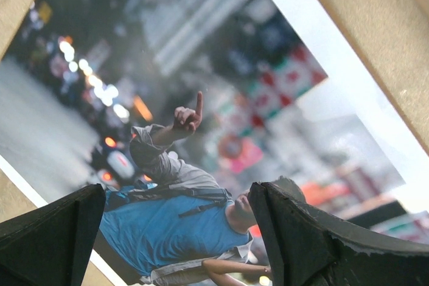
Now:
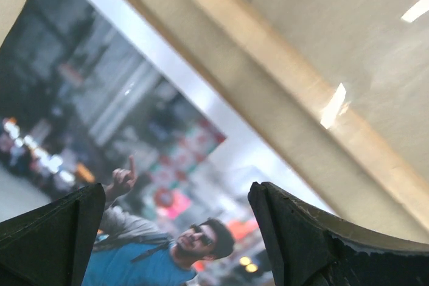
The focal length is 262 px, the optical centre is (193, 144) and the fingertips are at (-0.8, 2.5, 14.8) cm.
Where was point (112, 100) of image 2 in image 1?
[190, 19]
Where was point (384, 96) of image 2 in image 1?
out of view
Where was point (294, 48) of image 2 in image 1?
out of view
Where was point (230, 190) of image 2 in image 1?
[317, 144]
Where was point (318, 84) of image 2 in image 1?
out of view
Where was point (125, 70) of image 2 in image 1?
out of view
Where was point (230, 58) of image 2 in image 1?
out of view
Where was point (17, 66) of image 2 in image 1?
out of view
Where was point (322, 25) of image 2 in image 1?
out of view
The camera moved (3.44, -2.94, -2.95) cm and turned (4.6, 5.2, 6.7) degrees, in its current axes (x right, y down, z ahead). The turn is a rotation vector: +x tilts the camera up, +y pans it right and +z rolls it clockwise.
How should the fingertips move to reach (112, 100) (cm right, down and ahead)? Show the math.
Same point in image 1: (190, 19)
Lens distortion: small
With the camera's turn undone = (190, 19) rotated by (-4.6, -5.2, -6.7) degrees = (154, 46)
Disparity in y = 46 - 100 = -54 px
Pixels from centre = 46 - 144 = -98 px
Depth = (focal length * move down - pixels from centre * move ahead) / disparity = (262 * (-2.94) - (-98) * (-2.95)) / (-54) = (-770.28 - 289.1) / (-54) = -1059.38 / (-54) = 19.6 cm
Right of the camera = (x - centre x) * depth / focal length = (112 - 193) * 19.6 / 262 = -6.1 cm
Down from the camera = (y - centre y) * depth / focal length = (100 - 144) * 19.6 / 262 = -3.3 cm
From the fingertips = (right, down, depth) - fingertips = (-6.1, -3.3, 19.6) - (-0.8, 2.5, 14.8) = (-5.3, -5.8, 4.8) cm
Would closing now pinch that exact spot? no
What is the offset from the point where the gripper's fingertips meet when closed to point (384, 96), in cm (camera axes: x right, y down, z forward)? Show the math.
Same point in image 1: out of view, so can't triangulate
Depth by eye: about 16.4 cm
Right of the camera = (x - centre x) * depth / focal length = (384 - 193) * 16.4 / 262 = 12.0 cm
Down from the camera = (y - centre y) * depth / focal length = (96 - 144) * 16.4 / 262 = -3.0 cm
From the fingertips = (right, down, depth) - fingertips = (12.0, -3.0, 16.4) - (-0.8, 2.5, 14.8) = (12.8, -5.5, 1.6) cm
Would closing now pinch that exact spot? no
